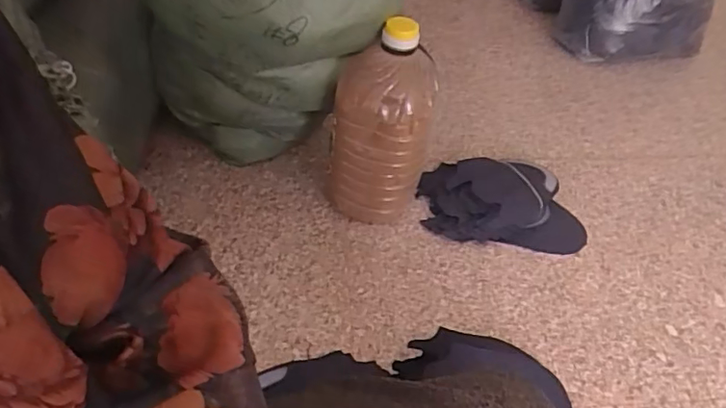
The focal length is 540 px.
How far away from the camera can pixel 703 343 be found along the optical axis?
93.2 cm

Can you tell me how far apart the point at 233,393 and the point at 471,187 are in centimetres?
81.7

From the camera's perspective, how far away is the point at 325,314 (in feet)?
3.139

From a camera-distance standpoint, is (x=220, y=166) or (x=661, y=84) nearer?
(x=220, y=166)

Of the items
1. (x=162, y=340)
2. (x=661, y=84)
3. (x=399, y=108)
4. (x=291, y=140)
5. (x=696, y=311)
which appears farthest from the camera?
(x=661, y=84)

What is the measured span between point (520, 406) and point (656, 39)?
120.0 cm

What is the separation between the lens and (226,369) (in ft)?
1.011

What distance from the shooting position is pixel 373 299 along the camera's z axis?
98.0 centimetres

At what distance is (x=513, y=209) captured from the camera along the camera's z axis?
1.056 m

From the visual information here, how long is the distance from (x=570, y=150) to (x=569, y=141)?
0.023 m

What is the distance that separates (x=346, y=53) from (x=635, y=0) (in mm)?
781

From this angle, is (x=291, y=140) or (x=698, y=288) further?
(x=291, y=140)

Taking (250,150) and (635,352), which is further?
(250,150)

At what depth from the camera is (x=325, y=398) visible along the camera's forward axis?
448 millimetres

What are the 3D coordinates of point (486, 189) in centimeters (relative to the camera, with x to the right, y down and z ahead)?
(24.1, -2.9, 105.0)

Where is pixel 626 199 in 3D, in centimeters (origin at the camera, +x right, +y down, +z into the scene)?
(54.6, -0.9, 111.9)

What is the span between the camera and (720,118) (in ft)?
4.158

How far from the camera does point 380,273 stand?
1.012 meters

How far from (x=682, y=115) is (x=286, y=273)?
3.243 feet

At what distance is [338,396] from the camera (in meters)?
0.445

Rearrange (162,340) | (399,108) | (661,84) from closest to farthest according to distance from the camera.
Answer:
1. (162,340)
2. (399,108)
3. (661,84)

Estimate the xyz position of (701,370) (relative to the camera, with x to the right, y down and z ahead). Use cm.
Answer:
(56.6, 27.9, 90.1)

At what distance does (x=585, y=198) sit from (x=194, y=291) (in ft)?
3.167
